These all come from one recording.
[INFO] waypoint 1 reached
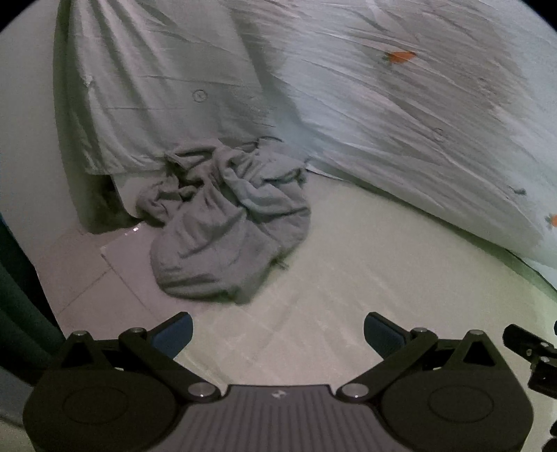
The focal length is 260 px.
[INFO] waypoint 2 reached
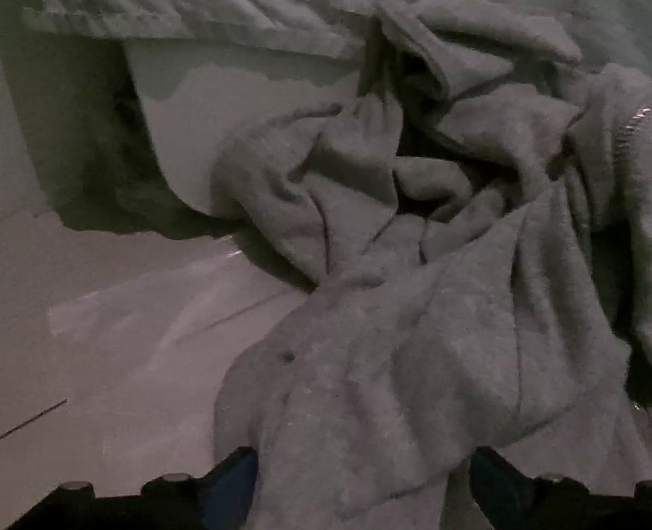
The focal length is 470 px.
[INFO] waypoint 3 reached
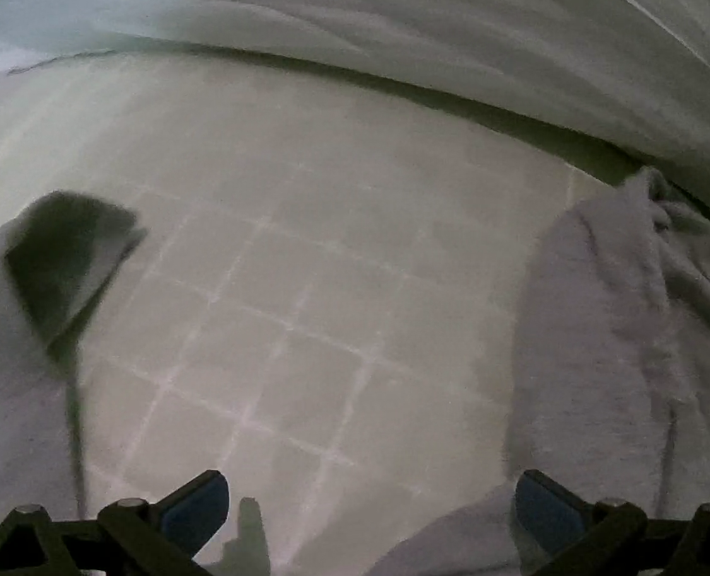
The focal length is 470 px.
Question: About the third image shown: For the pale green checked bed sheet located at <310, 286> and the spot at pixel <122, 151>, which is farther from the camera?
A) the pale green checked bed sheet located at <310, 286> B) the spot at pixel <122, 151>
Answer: B)

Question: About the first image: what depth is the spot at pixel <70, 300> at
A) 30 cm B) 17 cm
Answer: A)

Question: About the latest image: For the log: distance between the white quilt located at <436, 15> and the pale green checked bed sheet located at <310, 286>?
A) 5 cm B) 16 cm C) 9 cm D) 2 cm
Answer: B)

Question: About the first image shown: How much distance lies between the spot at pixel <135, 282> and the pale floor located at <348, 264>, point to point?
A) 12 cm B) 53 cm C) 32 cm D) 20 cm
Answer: C)

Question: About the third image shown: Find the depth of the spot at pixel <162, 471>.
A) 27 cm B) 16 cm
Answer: B)

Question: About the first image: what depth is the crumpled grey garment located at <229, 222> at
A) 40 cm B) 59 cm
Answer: A)

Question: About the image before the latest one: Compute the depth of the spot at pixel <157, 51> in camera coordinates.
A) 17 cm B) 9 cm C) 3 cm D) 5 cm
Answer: A)

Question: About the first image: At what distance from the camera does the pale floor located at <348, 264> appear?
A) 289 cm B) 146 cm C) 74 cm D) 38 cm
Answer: D)

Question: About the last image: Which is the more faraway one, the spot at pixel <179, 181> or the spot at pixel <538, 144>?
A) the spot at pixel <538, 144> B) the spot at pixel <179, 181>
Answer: A)

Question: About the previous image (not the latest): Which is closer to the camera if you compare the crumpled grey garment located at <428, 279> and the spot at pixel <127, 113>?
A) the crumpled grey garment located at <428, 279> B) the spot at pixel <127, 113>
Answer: A)

